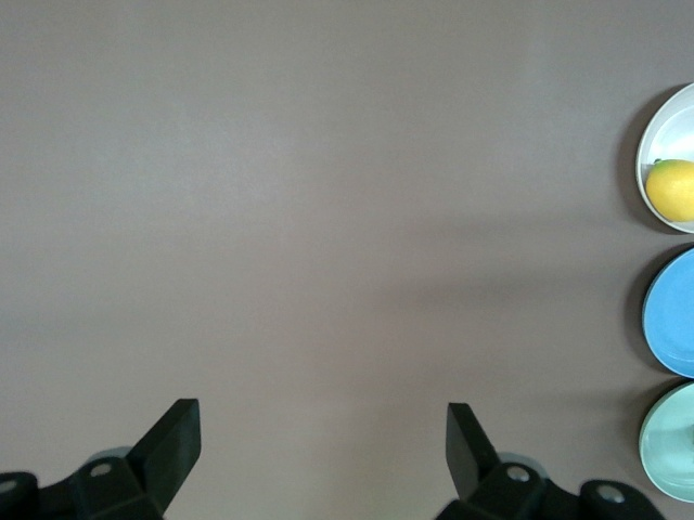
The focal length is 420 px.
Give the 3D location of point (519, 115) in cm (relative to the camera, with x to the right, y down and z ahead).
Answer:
(22.3, -19.6, 54.9)

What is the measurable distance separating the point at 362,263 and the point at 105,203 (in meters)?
0.353

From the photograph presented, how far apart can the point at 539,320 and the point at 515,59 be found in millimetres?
353

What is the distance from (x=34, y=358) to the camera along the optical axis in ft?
1.936

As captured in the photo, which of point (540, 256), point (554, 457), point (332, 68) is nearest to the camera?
point (332, 68)

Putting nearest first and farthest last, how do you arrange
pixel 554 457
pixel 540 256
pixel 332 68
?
1. pixel 332 68
2. pixel 540 256
3. pixel 554 457

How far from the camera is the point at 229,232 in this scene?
566mm

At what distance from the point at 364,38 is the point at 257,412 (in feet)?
1.740

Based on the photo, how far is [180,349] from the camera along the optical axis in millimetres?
591

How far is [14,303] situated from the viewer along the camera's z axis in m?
0.577

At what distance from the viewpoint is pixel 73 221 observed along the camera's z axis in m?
0.560

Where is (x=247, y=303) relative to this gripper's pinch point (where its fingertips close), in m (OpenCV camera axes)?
(-0.132, -0.008, 0.418)

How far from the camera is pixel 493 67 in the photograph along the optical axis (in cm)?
53.9

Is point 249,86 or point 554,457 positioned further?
point 554,457

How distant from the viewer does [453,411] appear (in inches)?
5.67

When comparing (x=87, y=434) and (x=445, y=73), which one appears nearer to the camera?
(x=445, y=73)

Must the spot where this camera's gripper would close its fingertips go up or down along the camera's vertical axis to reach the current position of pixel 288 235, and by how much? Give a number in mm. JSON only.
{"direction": "up", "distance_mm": 102}

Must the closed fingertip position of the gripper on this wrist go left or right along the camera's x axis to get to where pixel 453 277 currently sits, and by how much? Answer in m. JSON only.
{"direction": "right", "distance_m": 0.153}

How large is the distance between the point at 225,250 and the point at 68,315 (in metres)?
0.240

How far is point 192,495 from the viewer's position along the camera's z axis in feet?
2.062

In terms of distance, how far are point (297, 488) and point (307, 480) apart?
2.0 cm

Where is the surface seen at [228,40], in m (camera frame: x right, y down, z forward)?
(-0.154, -0.284, 0.527)

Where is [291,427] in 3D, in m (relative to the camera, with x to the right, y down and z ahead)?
(-0.087, 0.238, 0.613)

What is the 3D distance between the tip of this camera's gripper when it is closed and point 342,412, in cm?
47.2

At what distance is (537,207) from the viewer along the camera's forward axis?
22.39 inches

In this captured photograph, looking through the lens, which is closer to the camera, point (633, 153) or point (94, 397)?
point (633, 153)

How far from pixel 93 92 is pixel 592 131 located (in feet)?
2.143
